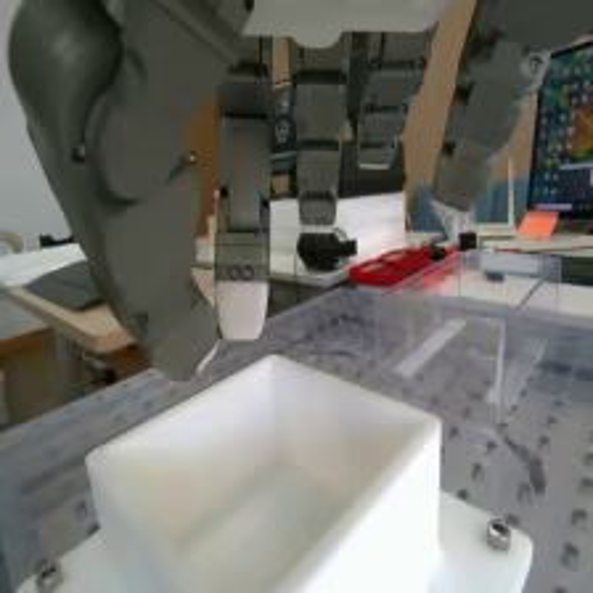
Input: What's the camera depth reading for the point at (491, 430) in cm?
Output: 24.9
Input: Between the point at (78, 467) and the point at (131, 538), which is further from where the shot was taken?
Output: point at (78, 467)
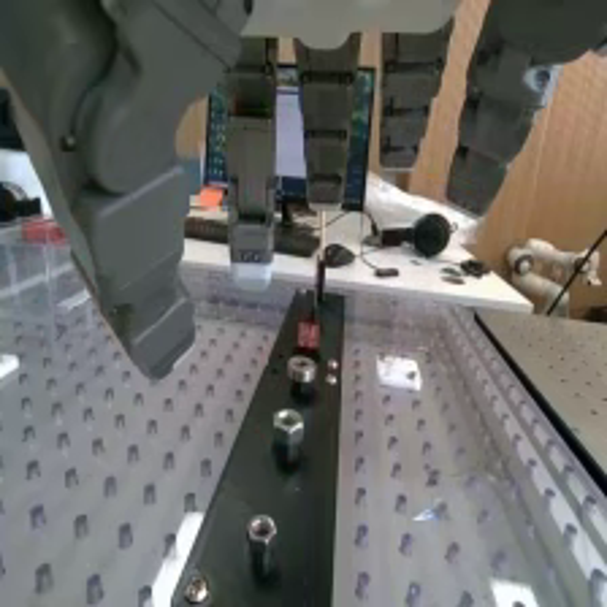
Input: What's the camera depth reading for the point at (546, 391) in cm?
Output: 35.8
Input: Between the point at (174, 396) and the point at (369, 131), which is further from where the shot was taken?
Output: point at (369, 131)
